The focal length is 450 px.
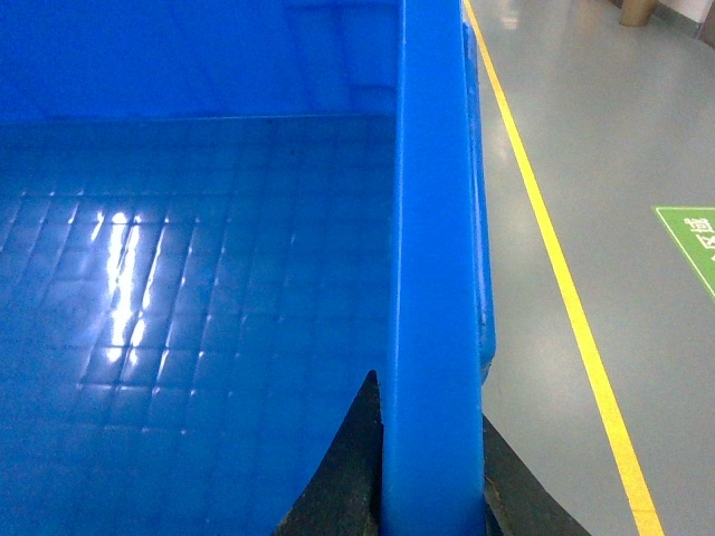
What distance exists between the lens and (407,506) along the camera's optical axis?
6.6 centimetres

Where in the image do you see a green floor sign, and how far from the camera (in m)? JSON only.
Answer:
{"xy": [690, 239], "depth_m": 1.698}

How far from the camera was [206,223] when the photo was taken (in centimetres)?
28.3

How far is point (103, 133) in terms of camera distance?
1.046ft

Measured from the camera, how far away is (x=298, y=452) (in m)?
0.22

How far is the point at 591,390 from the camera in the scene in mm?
1259

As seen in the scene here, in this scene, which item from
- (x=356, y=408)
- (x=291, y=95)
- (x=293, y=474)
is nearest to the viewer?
(x=356, y=408)

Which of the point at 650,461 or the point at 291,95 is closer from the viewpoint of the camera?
the point at 291,95

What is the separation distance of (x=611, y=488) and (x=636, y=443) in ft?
0.54

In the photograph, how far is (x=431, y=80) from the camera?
0.322 ft

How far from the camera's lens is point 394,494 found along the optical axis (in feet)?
0.22

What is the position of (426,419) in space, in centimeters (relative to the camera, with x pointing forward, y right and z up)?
(7.1, 0.9, -2.2)

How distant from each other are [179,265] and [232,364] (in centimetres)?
7.5

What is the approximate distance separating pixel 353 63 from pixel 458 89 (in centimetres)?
17.8

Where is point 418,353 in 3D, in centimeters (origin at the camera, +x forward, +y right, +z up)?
(7.4, 0.9, -1.3)

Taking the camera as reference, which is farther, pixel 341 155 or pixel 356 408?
pixel 341 155

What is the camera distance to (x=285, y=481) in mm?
216

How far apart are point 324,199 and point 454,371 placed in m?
0.22
